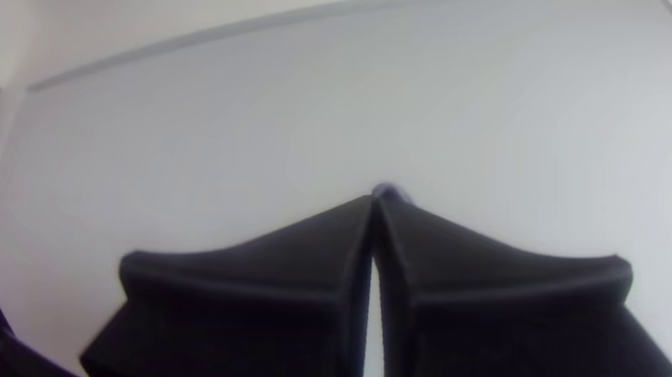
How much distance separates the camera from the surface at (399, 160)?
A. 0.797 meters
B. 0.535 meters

B. 0.535 meters

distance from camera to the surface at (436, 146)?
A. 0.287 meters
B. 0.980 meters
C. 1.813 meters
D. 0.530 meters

D. 0.530 meters

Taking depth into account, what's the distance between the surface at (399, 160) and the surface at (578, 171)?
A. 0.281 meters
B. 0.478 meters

A. 0.281 meters

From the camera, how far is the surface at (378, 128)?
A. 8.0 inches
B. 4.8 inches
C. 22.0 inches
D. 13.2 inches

C. 22.0 inches

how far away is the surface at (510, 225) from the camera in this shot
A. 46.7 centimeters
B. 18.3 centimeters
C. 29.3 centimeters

A. 46.7 centimeters

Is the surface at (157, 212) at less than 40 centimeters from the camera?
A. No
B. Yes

A. No

